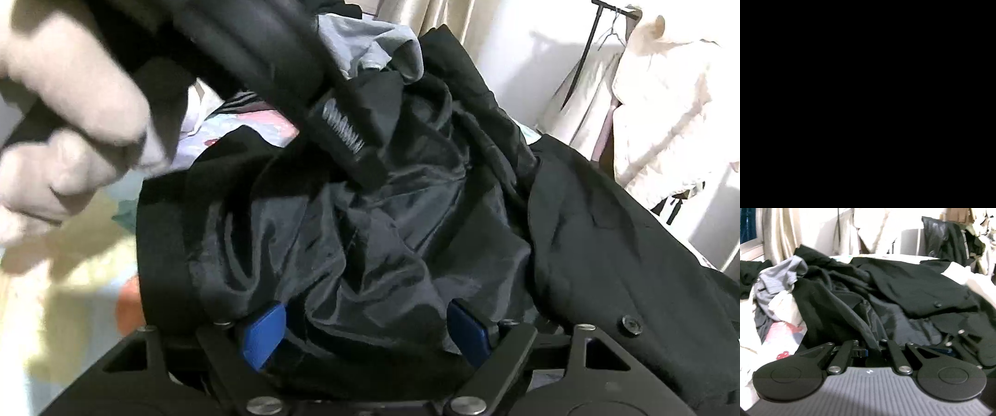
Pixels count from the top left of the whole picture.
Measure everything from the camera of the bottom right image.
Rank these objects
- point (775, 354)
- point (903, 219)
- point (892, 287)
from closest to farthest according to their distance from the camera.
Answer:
point (775, 354) → point (892, 287) → point (903, 219)

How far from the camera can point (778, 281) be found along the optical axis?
0.25m

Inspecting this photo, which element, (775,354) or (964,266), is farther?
(964,266)

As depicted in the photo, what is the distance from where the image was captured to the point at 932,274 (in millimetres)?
400

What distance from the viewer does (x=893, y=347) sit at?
8.9 cm

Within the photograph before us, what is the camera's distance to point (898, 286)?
13.67 inches

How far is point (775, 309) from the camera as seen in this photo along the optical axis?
0.774 feet

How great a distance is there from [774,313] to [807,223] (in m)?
1.50

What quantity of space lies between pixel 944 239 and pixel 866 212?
0.85 m

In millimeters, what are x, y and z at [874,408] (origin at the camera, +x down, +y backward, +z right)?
(40, -35, 2)

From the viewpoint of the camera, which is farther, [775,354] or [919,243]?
[919,243]

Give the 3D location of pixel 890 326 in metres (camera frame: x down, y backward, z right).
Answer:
(0.039, -0.261, 0.045)

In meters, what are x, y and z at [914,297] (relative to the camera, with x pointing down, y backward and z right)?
(-0.031, -0.323, 0.126)

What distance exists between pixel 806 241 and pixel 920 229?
4.570ft

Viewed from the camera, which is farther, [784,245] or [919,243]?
[919,243]

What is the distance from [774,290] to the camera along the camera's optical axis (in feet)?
0.78

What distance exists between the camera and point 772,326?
24.1 centimetres

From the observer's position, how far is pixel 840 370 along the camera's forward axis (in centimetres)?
5.8

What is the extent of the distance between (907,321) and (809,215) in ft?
5.43

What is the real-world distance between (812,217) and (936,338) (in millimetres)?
1710

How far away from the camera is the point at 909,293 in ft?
1.09

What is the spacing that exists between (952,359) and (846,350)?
2.96 inches

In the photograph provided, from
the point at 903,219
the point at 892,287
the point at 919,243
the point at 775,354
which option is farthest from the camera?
the point at 919,243
